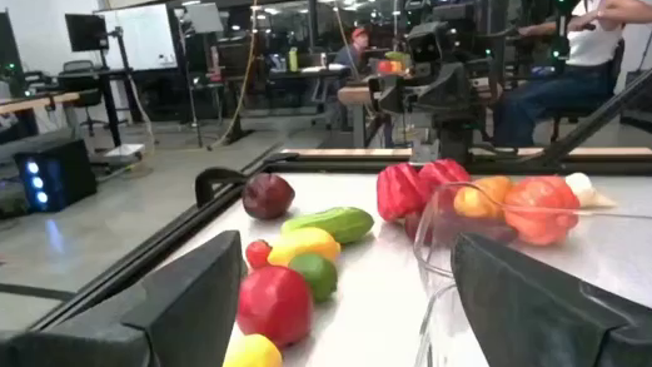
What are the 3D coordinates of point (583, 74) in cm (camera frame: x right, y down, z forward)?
(135.6, -57.4, 217.0)

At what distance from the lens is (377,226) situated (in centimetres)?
55.7

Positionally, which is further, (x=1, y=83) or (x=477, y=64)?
(x=1, y=83)

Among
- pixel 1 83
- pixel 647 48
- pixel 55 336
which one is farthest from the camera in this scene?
pixel 647 48

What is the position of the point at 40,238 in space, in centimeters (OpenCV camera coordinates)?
(-179.3, 34.7, 245.2)

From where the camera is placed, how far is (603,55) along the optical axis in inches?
83.52

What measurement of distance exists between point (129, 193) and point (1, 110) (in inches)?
39.41

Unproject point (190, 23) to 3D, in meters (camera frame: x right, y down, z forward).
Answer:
(-1.511, -1.787, 4.433)

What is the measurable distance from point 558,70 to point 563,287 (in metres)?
2.58

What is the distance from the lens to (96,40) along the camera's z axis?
3.42 meters

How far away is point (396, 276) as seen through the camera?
17.39 inches

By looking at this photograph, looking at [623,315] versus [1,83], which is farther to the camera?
[1,83]

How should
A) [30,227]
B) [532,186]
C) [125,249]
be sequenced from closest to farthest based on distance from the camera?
[532,186], [125,249], [30,227]

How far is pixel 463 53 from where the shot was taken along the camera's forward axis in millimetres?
576

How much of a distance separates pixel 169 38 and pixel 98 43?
1.15m

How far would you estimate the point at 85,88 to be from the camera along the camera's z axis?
133.18 inches

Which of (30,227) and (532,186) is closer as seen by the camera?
(532,186)

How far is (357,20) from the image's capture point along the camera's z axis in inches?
167.16

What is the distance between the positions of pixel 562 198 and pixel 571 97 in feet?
6.80

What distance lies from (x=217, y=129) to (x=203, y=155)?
67.1 cm

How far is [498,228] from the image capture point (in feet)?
1.57

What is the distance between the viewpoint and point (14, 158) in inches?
108.05

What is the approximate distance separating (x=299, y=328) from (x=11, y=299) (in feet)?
7.06
